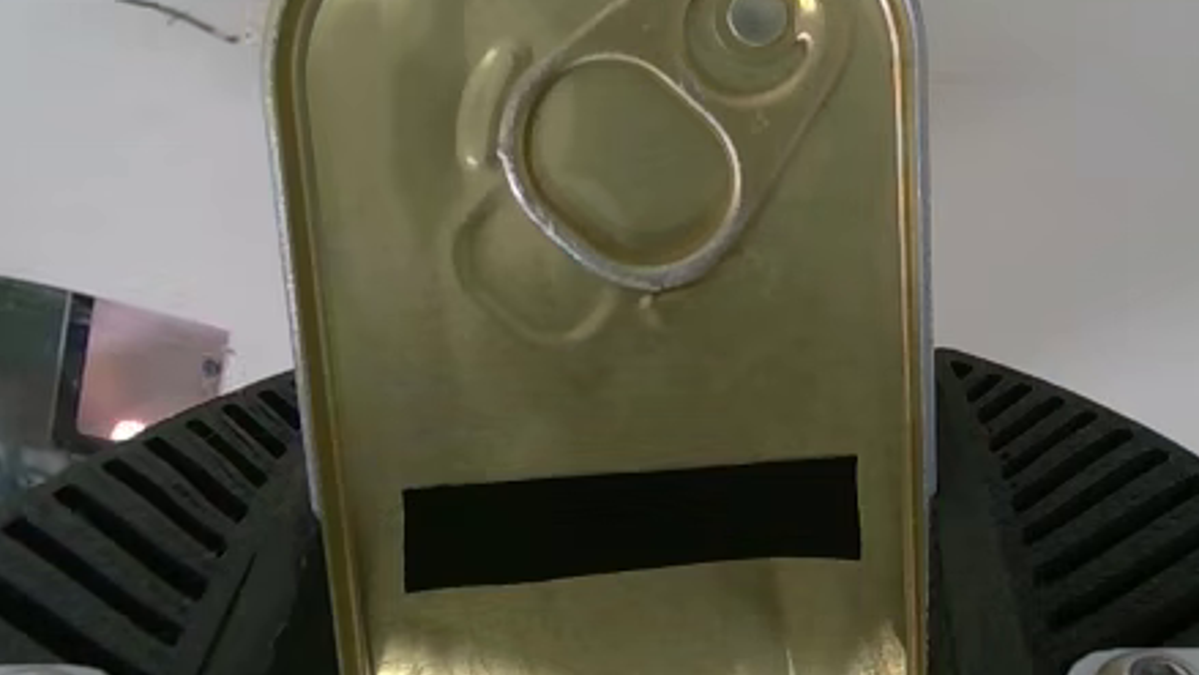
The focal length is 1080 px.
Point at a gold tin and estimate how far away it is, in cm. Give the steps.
Location: (596, 102)
Edges: (306, 417), (931, 378)
Size in the image = sqrt((931 - 306)^2 + (417 - 378)^2) = 626 px
Real size: about 5.3 cm
Distance = focal length * real size / size in the image = 1080 * 5.3 / 626 = 9.1 cm
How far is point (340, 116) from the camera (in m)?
0.09
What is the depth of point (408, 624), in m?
0.09
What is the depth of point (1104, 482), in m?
0.09
